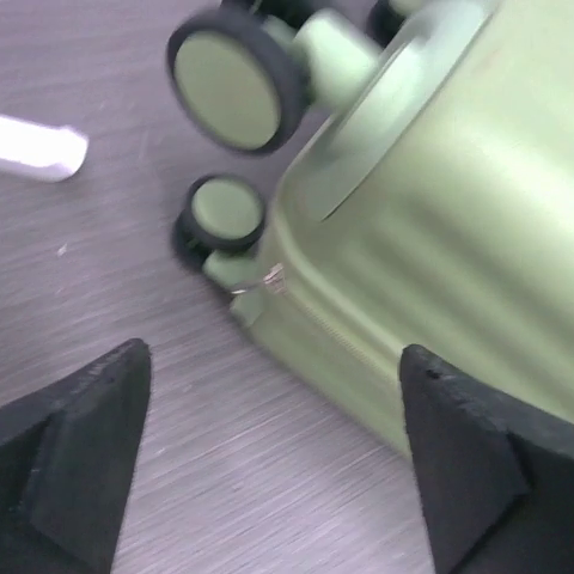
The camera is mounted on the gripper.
Q1. Robot, how far forward along the tool axis is the dark-rimmed green wheel at <238, 80> from your fingertips?
A1. 8.8cm

Q2. How far should you strafe to line up with the dark-rimmed green wheel at <238, 80>?
A2. 1.2cm to the left

